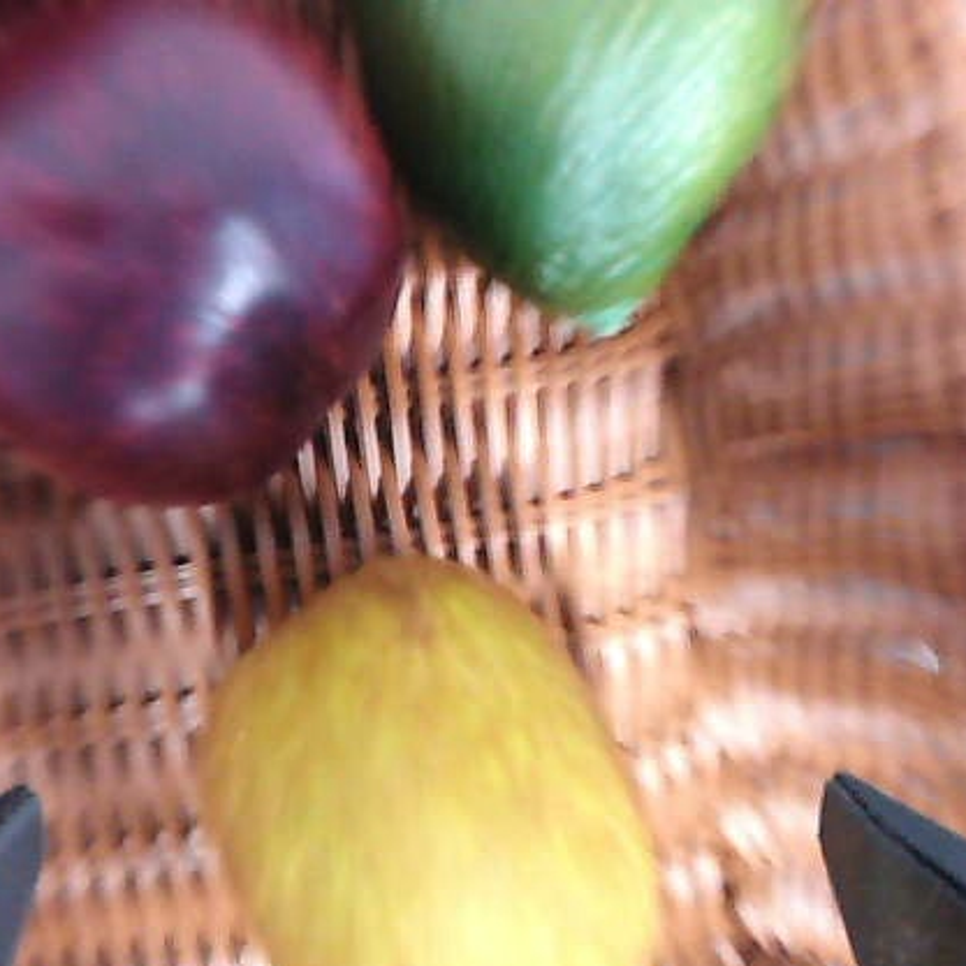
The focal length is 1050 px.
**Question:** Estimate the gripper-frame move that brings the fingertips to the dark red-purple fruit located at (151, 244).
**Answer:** Left by 2.9 cm; up by 6.3 cm; forward by 0.4 cm.

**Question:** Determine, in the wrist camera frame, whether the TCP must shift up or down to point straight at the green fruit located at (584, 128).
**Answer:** Up.

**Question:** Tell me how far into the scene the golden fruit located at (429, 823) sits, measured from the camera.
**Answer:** About 12.5 cm.

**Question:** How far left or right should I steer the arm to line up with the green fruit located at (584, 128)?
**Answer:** Right by 1.6 cm.

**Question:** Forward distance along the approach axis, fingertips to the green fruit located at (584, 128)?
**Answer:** About 2.6 cm.

